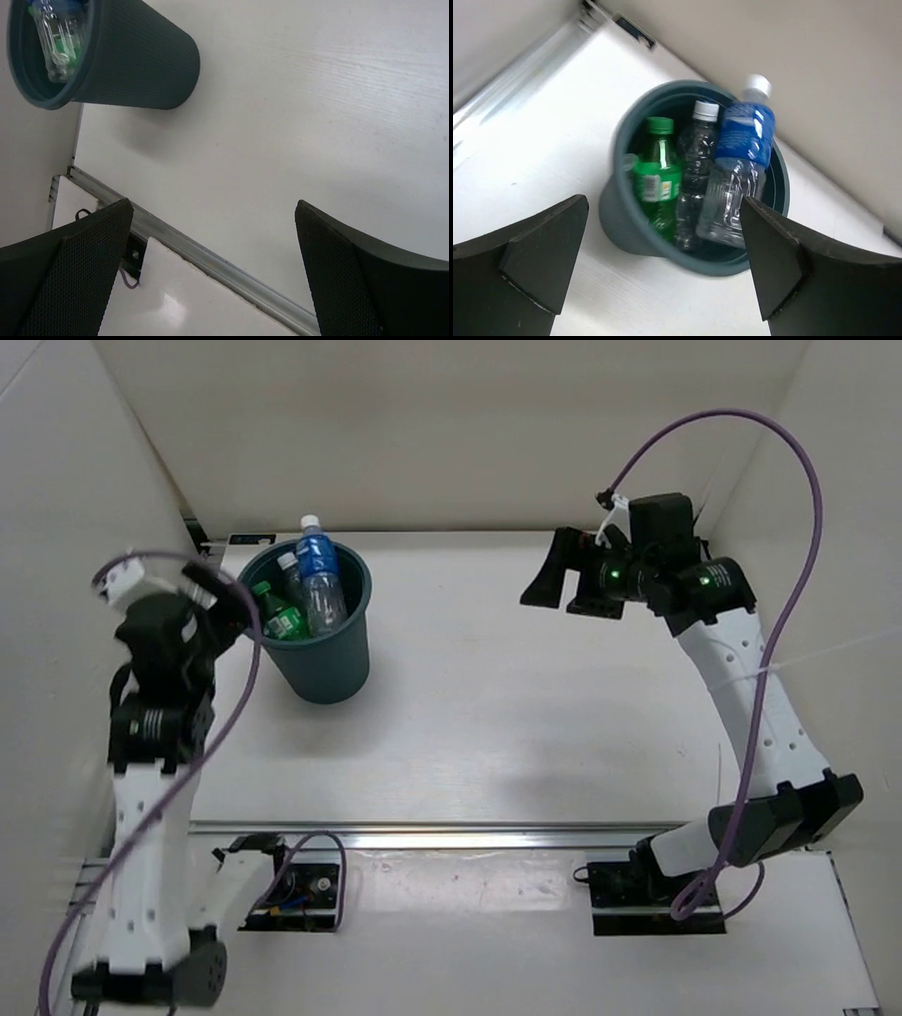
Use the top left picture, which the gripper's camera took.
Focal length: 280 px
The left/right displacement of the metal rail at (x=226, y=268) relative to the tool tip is 0.9 cm right.
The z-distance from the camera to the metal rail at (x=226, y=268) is 52.7 cm.
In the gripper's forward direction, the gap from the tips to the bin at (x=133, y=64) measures 28.8 cm.
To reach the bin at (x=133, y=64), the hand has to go left.
